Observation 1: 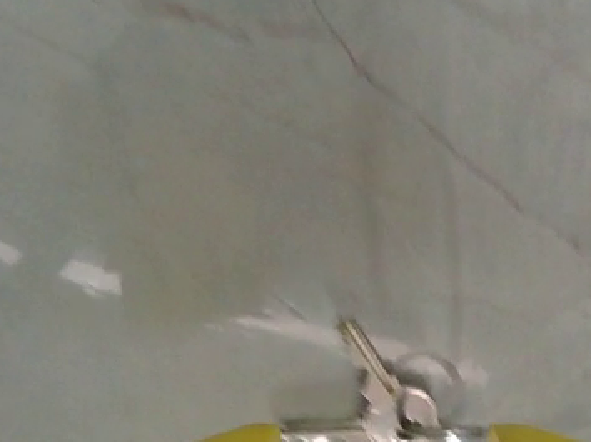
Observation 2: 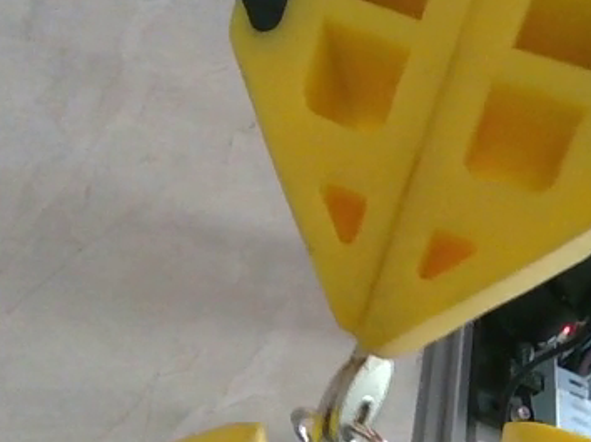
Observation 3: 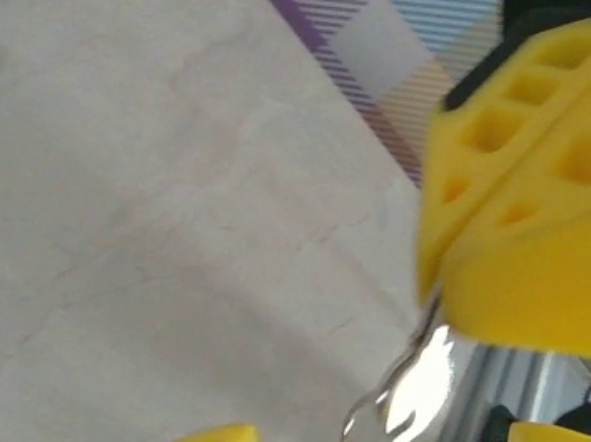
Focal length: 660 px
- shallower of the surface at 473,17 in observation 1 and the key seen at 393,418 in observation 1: surface at 473,17 in observation 1
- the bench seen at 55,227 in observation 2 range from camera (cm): 40.0
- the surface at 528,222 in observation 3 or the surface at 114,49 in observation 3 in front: surface at 528,222 in observation 3
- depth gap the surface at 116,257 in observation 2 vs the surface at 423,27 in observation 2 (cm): 33.7
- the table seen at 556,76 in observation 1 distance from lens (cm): 10.2
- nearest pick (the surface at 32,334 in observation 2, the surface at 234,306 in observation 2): surface at 32,334 in observation 2
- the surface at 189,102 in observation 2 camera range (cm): 49.8
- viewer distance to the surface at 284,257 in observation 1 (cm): 11.0
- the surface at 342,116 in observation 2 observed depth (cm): 7.7
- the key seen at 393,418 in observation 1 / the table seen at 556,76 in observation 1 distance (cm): 7.0
